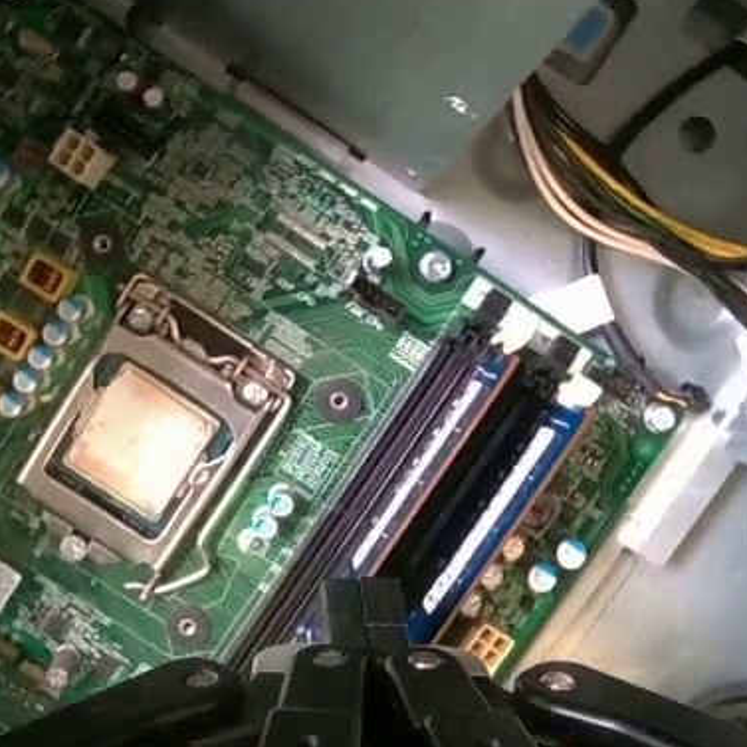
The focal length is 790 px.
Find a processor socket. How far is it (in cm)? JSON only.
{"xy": [175, 407], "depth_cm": 20.5}
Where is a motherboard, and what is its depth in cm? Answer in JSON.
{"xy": [92, 377], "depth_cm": 20.5}
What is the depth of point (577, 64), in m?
0.210
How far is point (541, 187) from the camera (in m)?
0.197
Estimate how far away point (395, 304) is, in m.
0.199
